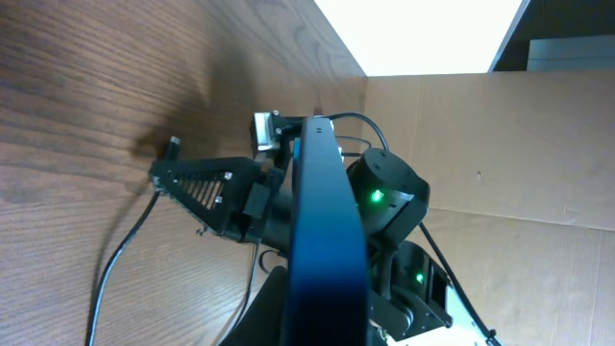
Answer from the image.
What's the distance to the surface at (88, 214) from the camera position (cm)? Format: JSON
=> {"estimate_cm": 23.8}
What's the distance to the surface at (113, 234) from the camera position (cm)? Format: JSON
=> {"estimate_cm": 25.9}
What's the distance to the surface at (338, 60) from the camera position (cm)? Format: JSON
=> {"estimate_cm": 75.7}
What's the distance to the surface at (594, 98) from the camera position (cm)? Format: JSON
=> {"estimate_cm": 78.9}
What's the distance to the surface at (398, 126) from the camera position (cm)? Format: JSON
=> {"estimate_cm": 99.7}
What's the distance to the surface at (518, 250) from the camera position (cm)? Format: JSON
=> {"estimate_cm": 86.0}
